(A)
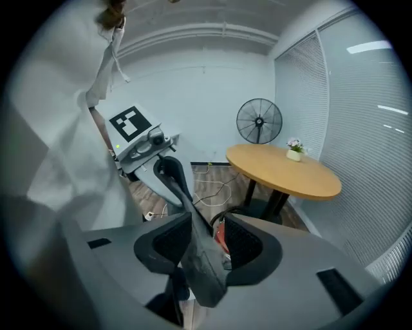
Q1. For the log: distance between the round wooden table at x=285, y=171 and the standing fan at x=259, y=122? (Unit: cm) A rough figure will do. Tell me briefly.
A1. Roughly 132 centimeters in a straight line.

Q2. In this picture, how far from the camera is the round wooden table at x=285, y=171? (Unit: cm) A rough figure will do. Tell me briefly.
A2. About 48 centimeters from the camera.

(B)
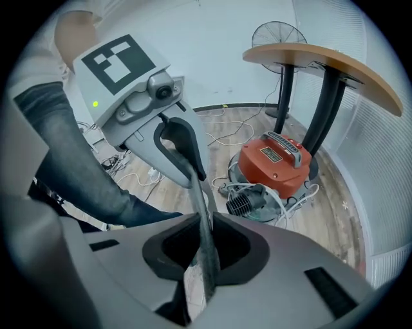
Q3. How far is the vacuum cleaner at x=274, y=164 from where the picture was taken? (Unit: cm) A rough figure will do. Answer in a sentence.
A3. The depth is 22 centimeters.

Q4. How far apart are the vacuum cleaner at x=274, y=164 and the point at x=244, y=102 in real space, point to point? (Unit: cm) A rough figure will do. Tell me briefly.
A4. Close to 188 centimeters.

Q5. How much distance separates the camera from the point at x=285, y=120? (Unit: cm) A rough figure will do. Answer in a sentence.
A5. The camera is 116 centimeters from the point at x=285, y=120.

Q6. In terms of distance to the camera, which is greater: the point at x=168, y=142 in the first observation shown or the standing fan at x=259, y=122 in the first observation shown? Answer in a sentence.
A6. The standing fan at x=259, y=122 in the first observation shown is the farther one.

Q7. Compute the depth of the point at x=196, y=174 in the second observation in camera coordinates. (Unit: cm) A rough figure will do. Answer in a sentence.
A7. I'd estimate 13 centimeters.

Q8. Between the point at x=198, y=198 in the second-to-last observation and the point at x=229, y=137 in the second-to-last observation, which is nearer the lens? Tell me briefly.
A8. Should be the point at x=198, y=198 in the second-to-last observation.

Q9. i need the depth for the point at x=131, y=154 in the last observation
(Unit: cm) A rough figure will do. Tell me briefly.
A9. Maybe 113 centimeters.

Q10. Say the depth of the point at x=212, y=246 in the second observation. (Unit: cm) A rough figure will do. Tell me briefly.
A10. 9 centimeters or so.

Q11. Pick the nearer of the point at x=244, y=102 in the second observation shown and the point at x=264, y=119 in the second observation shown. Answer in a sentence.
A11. That would be the point at x=264, y=119 in the second observation shown.

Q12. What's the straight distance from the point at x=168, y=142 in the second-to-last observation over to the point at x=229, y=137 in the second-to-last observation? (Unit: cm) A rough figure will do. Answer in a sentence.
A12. I'd say 191 centimeters.

